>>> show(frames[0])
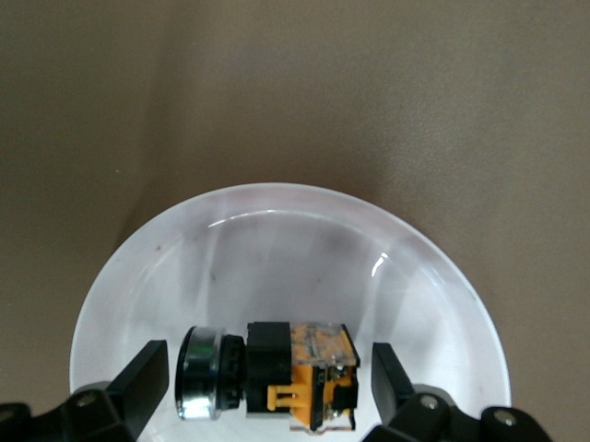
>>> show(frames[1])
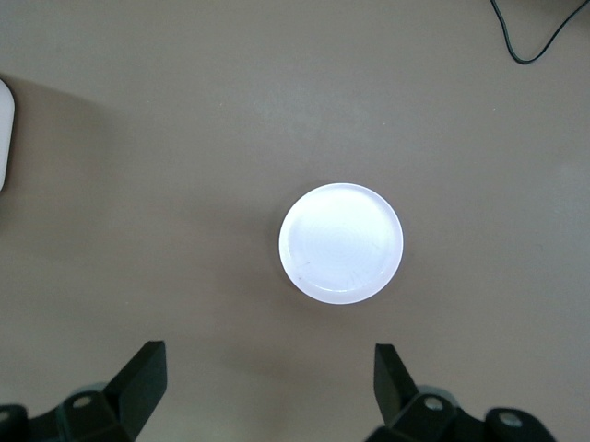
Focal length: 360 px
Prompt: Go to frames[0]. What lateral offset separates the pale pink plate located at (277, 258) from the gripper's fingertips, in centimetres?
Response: right: 0.2

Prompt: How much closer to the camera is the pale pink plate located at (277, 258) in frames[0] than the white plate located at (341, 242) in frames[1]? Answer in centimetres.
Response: 39.1

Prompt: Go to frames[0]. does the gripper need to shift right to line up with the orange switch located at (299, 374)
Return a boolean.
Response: True

